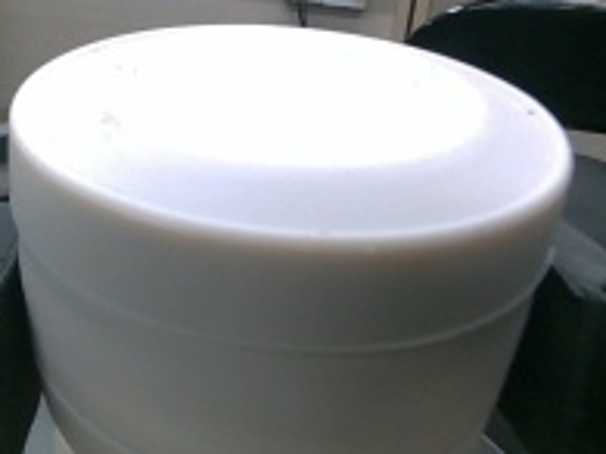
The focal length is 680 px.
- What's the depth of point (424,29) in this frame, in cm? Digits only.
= 85.6
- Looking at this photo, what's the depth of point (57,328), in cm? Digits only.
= 6.7
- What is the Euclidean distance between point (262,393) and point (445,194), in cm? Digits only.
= 2.4
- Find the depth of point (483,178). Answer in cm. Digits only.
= 6.7
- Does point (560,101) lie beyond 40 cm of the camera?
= yes
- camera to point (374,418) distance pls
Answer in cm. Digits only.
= 6.6
